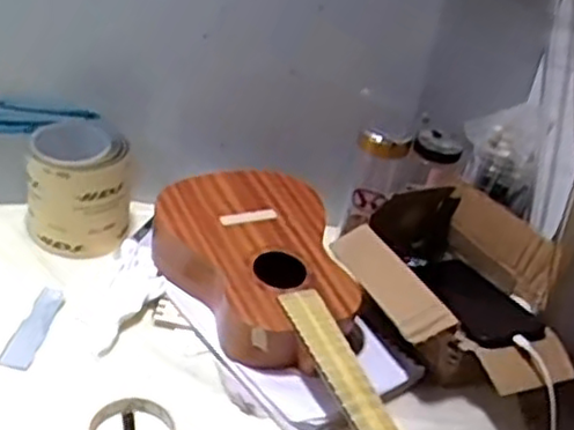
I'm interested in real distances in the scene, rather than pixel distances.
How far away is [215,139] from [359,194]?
0.712 feet

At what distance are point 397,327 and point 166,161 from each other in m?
0.453

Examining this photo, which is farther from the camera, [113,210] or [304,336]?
[113,210]

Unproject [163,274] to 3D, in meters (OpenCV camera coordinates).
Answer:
(-0.145, 0.070, 0.911)

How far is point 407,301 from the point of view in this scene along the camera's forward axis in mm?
834

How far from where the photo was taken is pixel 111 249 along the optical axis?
3.178 ft

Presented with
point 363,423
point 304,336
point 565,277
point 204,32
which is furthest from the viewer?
point 204,32

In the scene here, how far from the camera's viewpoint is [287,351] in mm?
794

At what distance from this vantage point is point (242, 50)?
1.030 meters

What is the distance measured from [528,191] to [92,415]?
0.549m

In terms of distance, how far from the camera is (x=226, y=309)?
81.1cm

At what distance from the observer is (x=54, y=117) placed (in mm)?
965

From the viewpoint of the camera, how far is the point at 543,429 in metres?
0.812

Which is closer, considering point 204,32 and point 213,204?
point 213,204

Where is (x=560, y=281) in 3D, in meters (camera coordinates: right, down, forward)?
(0.298, 0.074, 0.889)

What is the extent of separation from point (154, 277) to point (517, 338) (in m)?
0.404

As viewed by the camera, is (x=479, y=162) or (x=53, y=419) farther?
(x=479, y=162)

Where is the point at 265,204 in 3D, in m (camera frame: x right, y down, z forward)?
(-0.026, -0.013, 0.946)

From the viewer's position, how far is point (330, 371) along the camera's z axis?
2.489 ft

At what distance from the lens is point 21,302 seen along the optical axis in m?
0.868

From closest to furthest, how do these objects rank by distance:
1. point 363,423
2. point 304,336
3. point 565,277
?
point 363,423, point 304,336, point 565,277

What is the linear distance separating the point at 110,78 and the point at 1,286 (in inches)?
16.72

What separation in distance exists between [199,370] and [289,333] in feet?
0.368
